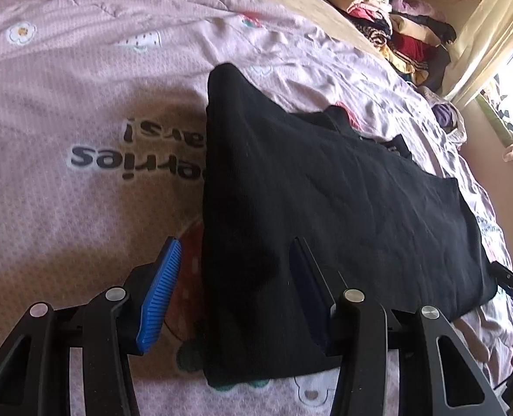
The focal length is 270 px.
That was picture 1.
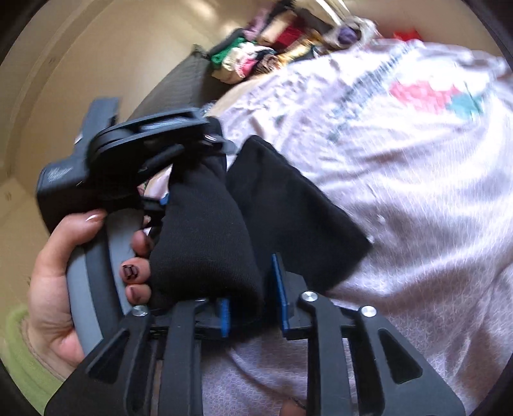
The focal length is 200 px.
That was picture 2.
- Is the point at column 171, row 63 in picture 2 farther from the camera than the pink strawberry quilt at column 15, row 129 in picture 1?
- Yes
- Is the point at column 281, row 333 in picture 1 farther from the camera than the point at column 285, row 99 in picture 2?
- No
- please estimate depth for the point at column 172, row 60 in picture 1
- 0.236 m
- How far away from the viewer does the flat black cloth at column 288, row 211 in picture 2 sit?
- 0.151 m
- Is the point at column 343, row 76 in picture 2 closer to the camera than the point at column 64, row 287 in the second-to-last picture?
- No
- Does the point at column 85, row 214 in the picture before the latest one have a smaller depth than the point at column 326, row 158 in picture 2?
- Yes
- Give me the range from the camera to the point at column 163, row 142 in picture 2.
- 0.110 m
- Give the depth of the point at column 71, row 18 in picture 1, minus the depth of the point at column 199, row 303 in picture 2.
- 0.125 m
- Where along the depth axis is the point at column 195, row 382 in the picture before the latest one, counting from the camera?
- 0.117 m
